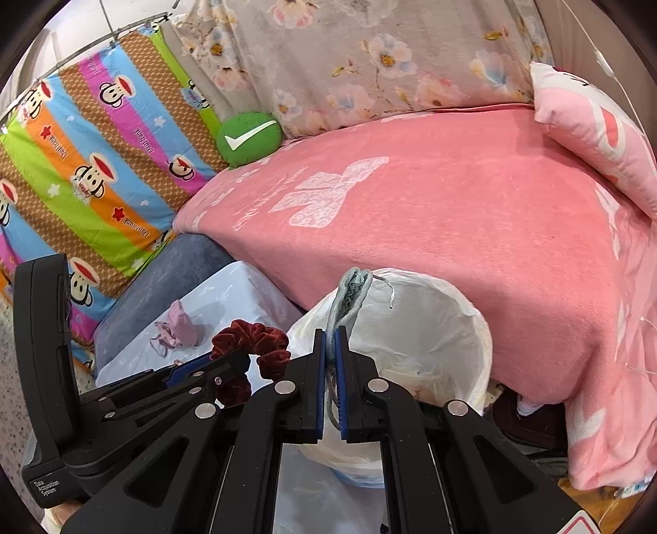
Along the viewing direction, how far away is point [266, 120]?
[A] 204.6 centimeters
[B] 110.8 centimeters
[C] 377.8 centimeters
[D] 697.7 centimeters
B
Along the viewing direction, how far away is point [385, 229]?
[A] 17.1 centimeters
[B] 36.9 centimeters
B
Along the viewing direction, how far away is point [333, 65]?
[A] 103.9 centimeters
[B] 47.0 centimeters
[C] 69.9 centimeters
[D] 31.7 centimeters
C
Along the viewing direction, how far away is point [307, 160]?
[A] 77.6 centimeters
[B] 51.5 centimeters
A
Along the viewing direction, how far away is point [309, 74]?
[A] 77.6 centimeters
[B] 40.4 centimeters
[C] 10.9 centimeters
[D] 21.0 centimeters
A
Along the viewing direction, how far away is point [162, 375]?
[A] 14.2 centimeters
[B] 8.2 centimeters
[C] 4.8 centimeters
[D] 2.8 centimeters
A
